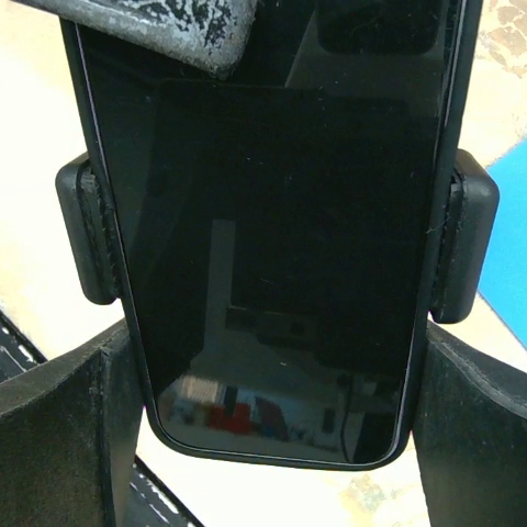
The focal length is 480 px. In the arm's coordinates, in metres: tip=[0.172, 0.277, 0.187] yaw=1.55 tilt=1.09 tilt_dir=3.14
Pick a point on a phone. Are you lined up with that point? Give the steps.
Phone: at (273, 167)
Going straight down, the gripper lands at: (276, 320)
Offset right in the picture: about 0.003 m
Offset up in the picture: about 0.024 m
Picture right, in the arm's axes = (cos(yaw), sin(yaw)) = (cos(1.55), sin(1.55)) = (0.021, 1.000)
Picture up, in the arm's axes = (-sin(yaw), cos(yaw)) = (-1.000, 0.021)
Move = offset right * picture right + offset up * picture up = 0.003 * (0.021, 1.000) + 0.024 * (-1.000, 0.021) = (-0.024, 0.004) m
Goal = tip + move = (0.172, 0.277) + (-0.024, 0.004) = (0.148, 0.281) m
Length of the move = sqrt((-0.024)^2 + 0.004^2) = 0.024 m
Lined up (within 0.02 m)? 0.024 >= 0.02, so no
